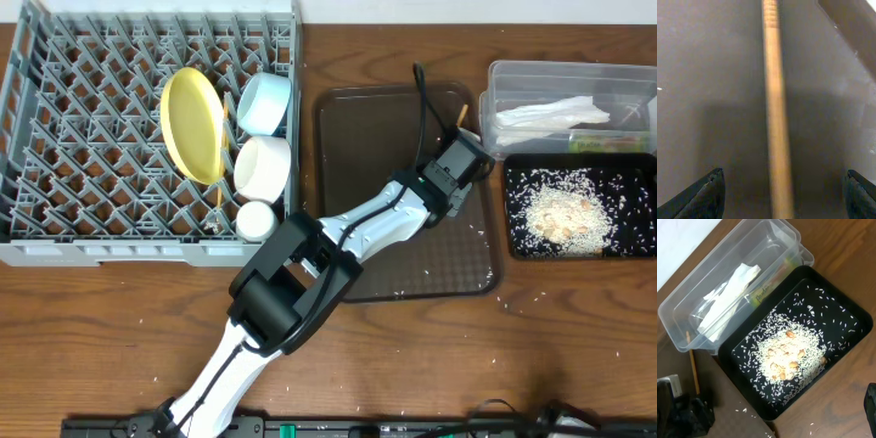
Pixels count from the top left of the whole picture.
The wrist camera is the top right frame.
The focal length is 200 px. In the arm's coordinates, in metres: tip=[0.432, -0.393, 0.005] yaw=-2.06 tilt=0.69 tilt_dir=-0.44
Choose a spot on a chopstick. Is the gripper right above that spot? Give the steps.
Chopstick: pixel (773, 91)
Going straight down, the gripper lands at: (782, 178)
Error right in the picture ≈ -0.006 m
Error up in the picture ≈ 0.045 m
Picture right, in the arm's axes = (cos(yaw), sin(yaw)) = (cos(-2.06), sin(-2.06)) = (-0.470, -0.883)
Picture up, in the arm's axes = (-sin(yaw), cos(yaw)) = (0.883, -0.470)
Move = error right × picture right + error up × picture up = -0.006 × (-0.470, -0.883) + 0.045 × (0.883, -0.470) = (0.043, -0.016) m
New position = tip + move = (0.432, -0.393) + (0.043, -0.016) = (0.475, -0.409) m
Length of the move = √(0.043² + (-0.016)²) = 0.046 m
Lined up (within 0.02 m)? 0.046 ≥ 0.02, so no
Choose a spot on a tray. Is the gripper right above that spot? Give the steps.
Tray: pixel (661, 72)
Going straight down, the gripper lands at: (782, 178)
Error right in the picture ≈ -0.074 m
Error up in the picture ≈ 0.059 m
Picture right, in the arm's axes = (cos(yaw), sin(yaw)) = (cos(-2.06), sin(-2.06)) = (-0.470, -0.883)
Picture up, in the arm's axes = (-sin(yaw), cos(yaw)) = (0.883, -0.470)
Move = error right × picture right + error up × picture up = -0.074 × (-0.470, -0.883) + 0.059 × (0.883, -0.470) = (0.087, 0.038) m
New position = tip + move = (0.432, -0.393) + (0.087, 0.038) = (0.519, -0.355) m
Length of the move = √(0.087² + 0.038²) = 0.095 m
Lined up (within 0.02 m)? 0.095 ≥ 0.02, so no
